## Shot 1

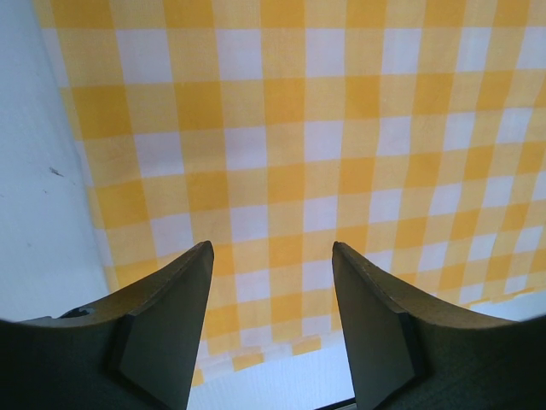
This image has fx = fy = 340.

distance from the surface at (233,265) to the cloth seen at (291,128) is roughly 4.0 in
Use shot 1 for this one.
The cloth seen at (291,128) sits 8.1 in from the camera.
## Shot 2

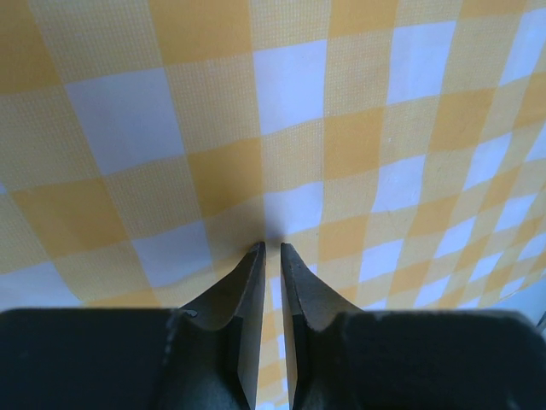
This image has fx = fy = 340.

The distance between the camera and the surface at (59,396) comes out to 1.1 in.
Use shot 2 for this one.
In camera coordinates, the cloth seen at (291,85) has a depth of 4.1 in.
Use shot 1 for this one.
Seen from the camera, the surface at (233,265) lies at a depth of 9.2 in.
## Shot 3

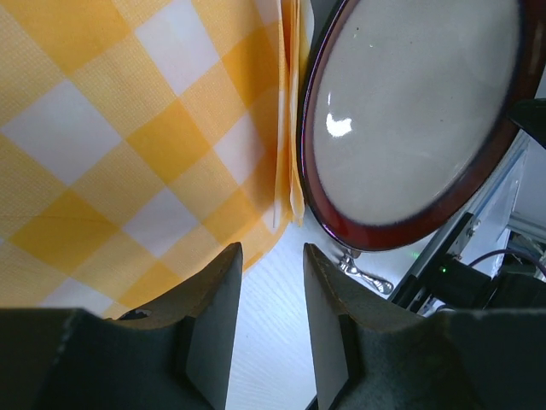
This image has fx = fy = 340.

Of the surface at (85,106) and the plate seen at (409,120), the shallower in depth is the surface at (85,106).
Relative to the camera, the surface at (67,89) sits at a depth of 4.1 in.
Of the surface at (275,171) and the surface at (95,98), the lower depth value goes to the surface at (95,98).
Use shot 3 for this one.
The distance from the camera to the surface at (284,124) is 6.0 in.
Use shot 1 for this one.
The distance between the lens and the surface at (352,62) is 7.8 in.
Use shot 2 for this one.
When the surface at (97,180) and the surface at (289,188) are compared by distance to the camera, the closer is the surface at (97,180).
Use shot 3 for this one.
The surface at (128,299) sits 5.9 in from the camera.
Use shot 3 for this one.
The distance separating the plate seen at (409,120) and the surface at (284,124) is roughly 4.7 in.
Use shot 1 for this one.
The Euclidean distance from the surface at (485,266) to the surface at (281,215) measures 8.0 in.
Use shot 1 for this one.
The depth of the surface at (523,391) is 1.6 in.
